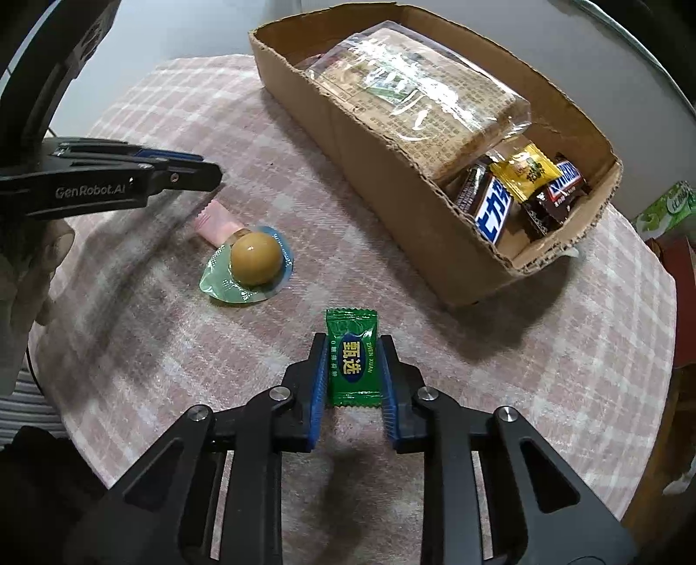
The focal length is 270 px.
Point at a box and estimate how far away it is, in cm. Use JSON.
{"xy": [440, 240], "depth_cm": 9.5}
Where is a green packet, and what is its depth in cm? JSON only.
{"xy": [353, 379], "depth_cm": 11.5}
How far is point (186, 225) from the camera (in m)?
0.148
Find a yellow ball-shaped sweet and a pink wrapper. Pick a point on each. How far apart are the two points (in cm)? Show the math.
Yellow ball-shaped sweet: pixel (255, 256), depth: about 12.2 cm
Pink wrapper: pixel (213, 224), depth: about 13.9 cm
Difference across the image: about 3.9 cm
Depth difference = 13.9 - 12.2 = 1.7 cm
Distance = sqrt(difference across the image^2 + depth difference^2) = sqrt(3.9^2 + 1.7^2) = 4.3 cm
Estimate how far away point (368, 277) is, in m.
0.137
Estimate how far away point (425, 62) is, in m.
0.109
